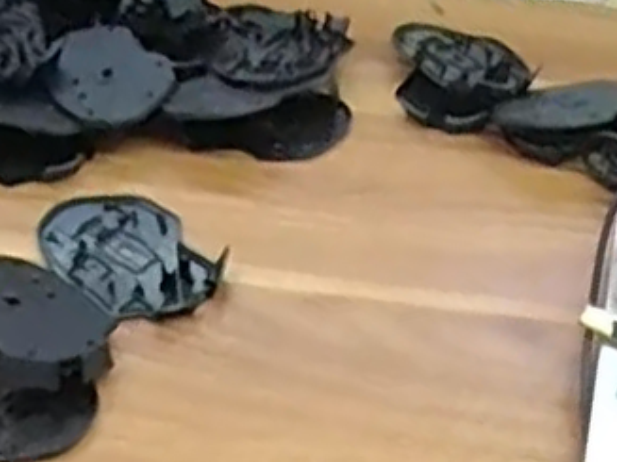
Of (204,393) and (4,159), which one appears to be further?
(4,159)

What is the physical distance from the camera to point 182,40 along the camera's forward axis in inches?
31.28

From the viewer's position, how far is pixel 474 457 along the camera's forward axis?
549mm

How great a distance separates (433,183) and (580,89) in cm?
11.4

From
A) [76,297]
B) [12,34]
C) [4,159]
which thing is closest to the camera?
[76,297]

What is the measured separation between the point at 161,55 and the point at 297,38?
0.10m

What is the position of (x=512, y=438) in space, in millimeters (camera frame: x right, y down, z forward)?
(99, 101, 553)

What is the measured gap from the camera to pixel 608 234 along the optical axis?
0.60 meters

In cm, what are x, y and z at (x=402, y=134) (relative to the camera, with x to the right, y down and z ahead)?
(6.1, -6.2, 74.2)

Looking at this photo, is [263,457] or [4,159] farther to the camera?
[4,159]

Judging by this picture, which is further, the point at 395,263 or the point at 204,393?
the point at 395,263

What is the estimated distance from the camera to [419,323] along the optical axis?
622 mm

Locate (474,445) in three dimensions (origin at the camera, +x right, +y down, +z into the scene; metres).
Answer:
(0.080, 0.104, 0.554)

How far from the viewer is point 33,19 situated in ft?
2.61

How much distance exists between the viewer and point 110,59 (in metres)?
0.75

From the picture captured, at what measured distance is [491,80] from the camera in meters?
0.75

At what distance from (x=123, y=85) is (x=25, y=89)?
0.06 metres

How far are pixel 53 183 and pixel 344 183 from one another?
0.565 ft

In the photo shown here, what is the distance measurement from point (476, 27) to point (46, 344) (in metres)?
0.41

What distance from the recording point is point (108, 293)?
0.62 m

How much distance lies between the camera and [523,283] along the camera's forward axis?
0.64m

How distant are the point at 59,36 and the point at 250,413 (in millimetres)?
325

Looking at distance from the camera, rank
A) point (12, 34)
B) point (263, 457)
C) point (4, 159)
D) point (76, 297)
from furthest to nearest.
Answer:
point (12, 34)
point (4, 159)
point (76, 297)
point (263, 457)
